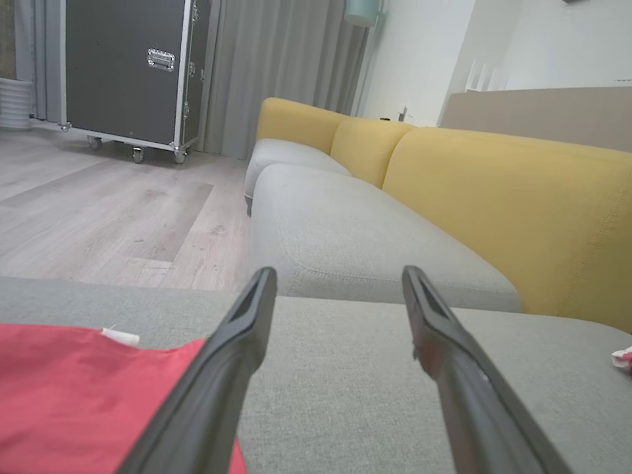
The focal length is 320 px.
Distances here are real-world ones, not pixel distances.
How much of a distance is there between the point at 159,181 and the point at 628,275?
2181 millimetres

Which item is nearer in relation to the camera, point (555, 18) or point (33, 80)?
point (555, 18)

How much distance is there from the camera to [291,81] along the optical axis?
3281 millimetres

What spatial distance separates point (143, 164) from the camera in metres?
2.311

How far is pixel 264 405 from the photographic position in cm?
21.6

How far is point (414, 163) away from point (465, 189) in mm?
396

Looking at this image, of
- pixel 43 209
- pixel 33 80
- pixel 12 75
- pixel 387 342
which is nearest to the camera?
pixel 387 342

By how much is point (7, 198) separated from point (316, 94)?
272.2 cm

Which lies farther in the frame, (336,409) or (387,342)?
(387,342)

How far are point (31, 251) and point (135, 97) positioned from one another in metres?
1.503

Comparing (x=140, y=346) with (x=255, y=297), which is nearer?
(x=255, y=297)

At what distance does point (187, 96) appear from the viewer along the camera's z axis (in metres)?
2.371

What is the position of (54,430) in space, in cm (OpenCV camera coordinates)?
(-12.0, 8.9, 14.6)

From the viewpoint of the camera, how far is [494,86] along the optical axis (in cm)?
171.0

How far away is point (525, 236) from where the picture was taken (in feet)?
2.447

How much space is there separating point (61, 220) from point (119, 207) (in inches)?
10.21

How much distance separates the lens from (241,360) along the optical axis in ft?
0.233

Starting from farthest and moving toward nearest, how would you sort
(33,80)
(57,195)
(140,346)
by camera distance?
(33,80), (57,195), (140,346)

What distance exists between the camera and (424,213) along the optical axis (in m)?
1.206

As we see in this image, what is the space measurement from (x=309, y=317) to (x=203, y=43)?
9.906 ft

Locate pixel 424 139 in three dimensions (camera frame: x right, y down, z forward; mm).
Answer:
(458, -409, 1335)

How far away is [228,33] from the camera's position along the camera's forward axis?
3.049 metres

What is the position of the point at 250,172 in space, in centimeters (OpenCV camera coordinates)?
(-33.3, -33.0, 170.6)
